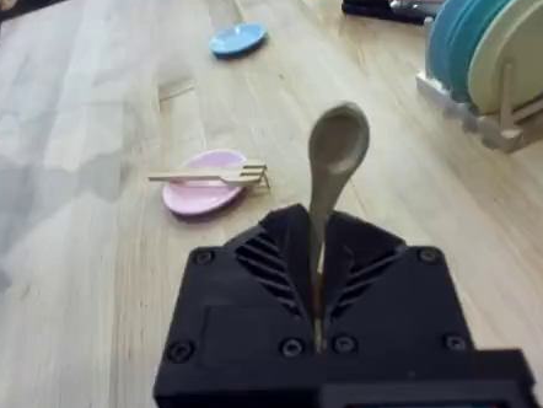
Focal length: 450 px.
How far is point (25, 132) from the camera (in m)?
0.563
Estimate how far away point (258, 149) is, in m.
0.425
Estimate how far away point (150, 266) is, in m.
0.349
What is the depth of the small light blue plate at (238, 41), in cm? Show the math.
Actual size ≈ 7.5 cm
Edges: (212, 50), (264, 28)
Size in pixels = √((264 − 212)² + (50 − 28)²) = 56 px
Distance = focal length × actual size / size in pixels = 450 × 7.5 / 56 = 60.3 cm
